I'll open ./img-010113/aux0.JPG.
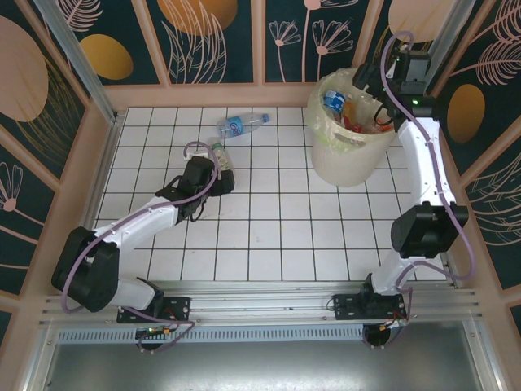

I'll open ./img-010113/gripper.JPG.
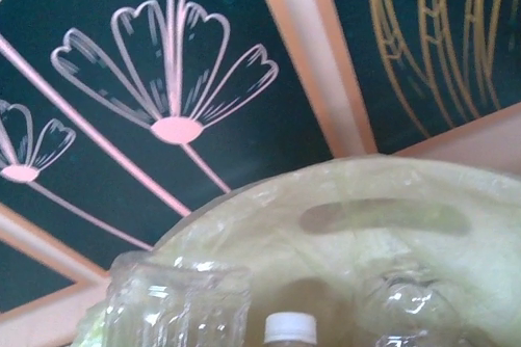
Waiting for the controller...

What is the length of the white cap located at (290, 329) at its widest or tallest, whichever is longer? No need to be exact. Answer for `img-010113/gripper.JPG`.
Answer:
It measures roughly 3 centimeters.
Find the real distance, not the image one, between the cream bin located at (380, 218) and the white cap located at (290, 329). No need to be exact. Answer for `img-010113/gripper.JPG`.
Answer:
That's roughly 8 centimeters.
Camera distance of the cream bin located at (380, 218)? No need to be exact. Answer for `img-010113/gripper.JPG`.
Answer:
Depth: 22 centimeters.
